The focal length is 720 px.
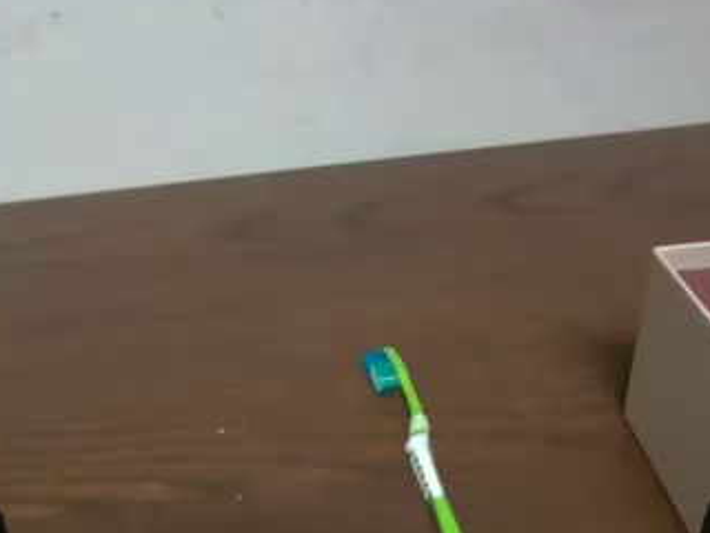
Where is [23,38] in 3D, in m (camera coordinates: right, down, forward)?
(-0.254, -0.174, 0.547)

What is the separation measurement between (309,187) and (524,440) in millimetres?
316

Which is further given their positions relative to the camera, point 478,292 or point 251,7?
point 251,7

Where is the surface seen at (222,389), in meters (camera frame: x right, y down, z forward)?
(-0.071, 0.066, 0.382)

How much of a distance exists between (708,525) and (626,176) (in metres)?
0.513

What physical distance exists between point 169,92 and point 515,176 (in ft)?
0.938

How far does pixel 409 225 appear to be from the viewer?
52.4 cm

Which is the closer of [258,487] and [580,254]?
[258,487]

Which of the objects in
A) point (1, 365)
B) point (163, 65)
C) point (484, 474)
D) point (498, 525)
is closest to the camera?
point (498, 525)

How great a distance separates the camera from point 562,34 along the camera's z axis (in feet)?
1.946

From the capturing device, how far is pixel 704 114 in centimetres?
64.6

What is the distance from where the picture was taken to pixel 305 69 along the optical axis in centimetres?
58.3

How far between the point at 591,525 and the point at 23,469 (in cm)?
26.2

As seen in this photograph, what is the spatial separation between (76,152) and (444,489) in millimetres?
435

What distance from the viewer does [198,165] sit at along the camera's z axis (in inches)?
24.22

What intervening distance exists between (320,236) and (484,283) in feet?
0.423

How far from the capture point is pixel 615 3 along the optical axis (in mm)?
586

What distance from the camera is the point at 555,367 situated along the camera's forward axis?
38.0cm

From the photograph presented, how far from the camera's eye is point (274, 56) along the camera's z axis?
57.5cm

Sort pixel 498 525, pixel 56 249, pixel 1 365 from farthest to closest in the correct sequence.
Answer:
pixel 56 249 → pixel 1 365 → pixel 498 525

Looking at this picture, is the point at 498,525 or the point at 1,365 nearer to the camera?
the point at 498,525

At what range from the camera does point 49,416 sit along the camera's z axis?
374 millimetres

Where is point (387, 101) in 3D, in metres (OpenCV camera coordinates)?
(0.026, -0.137, 0.605)
